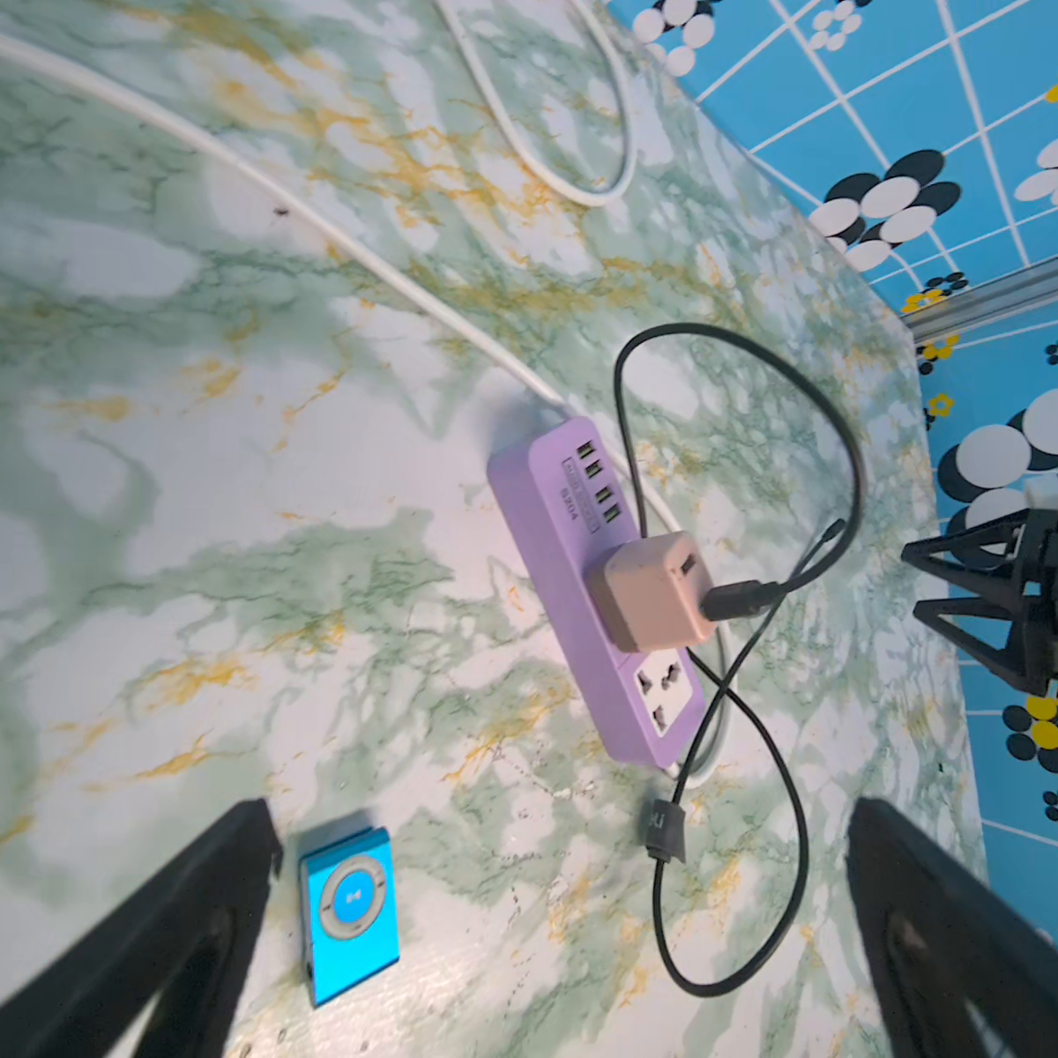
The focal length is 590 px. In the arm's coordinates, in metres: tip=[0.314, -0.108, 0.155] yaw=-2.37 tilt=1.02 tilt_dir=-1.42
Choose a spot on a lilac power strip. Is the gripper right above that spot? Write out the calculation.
Lilac power strip: at (558, 490)
Going straight down, the gripper lands at: (248, 761)
Gap right in the picture ~ 0.112 m
Gap up in the picture ~ 0.105 m
Picture right, in the arm's axes = (cos(yaw), sin(yaw)) = (cos(-2.37), sin(-2.37)) = (-0.717, -0.697)
Picture up, in the arm's axes = (-sin(yaw), cos(yaw)) = (0.697, -0.717)
Move = gap right * picture right + gap up * picture up = 0.112 * (-0.717, -0.697) + 0.105 * (0.697, -0.717) = (-0.007, -0.153) m
Target = tip + move = (0.314, -0.108) + (-0.007, -0.153) = (0.307, -0.261) m
Length of the move = sqrt((-0.007)**2 + (-0.153)**2) = 0.153 m
Lined up (within 0.02 m)? 0.153 >= 0.02, so no
